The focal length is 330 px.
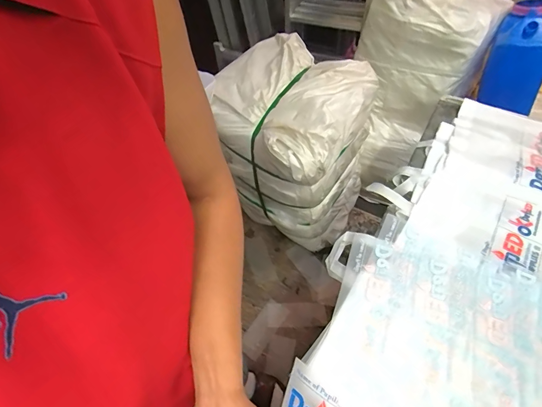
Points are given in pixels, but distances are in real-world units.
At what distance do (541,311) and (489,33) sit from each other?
3.538 feet

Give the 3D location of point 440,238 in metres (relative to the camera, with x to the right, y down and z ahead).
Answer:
(0.341, 0.071, 0.664)

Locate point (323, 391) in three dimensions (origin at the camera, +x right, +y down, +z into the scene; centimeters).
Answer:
(8.2, 29.1, 51.2)

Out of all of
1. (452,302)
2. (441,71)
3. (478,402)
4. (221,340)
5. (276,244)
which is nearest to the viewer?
(221,340)

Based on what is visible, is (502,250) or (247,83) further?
(247,83)

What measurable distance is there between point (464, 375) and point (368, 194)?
3.993ft

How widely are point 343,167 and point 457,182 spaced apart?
0.479 m

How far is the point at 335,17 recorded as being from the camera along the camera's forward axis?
148.0cm

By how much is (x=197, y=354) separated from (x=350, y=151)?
37.03 inches

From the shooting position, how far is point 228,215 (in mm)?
386

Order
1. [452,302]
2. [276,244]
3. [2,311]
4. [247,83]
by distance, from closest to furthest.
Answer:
1. [2,311]
2. [452,302]
3. [247,83]
4. [276,244]

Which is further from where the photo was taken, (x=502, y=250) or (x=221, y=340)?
(x=502, y=250)

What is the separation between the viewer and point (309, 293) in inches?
56.04

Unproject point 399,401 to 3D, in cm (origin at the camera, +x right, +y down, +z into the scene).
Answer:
(19.8, 30.5, 51.0)

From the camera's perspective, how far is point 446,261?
0.635 meters

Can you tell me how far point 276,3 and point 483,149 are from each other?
1.292 meters

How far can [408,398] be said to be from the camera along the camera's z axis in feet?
1.677

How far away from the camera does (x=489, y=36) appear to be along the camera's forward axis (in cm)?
120.8

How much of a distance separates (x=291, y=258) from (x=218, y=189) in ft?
3.901

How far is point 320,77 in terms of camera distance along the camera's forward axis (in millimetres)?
1026

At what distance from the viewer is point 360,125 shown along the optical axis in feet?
3.518

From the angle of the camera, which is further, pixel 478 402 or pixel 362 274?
pixel 362 274

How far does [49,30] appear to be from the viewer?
16.5 cm
